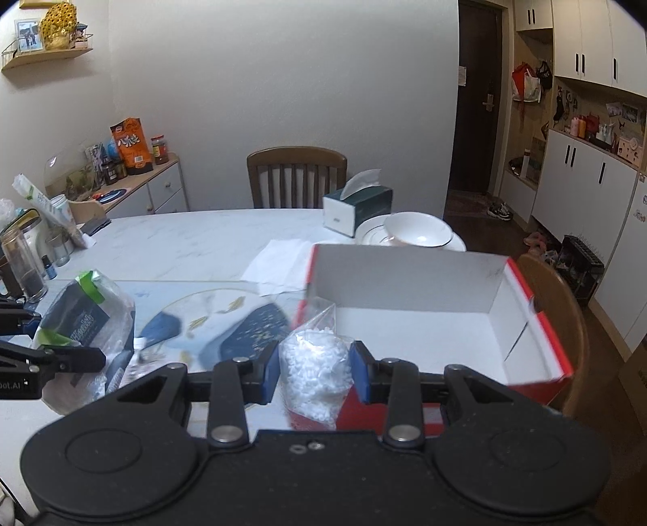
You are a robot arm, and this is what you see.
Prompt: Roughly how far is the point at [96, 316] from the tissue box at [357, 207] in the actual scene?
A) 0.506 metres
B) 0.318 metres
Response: A)

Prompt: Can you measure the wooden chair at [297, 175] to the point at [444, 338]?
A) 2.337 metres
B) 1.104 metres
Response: B)

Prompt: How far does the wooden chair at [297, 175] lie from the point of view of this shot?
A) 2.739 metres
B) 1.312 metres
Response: B)

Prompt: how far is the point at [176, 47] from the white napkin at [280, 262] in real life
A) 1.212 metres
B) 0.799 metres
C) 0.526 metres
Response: A)

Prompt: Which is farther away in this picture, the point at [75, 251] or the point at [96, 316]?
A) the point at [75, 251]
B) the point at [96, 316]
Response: A)

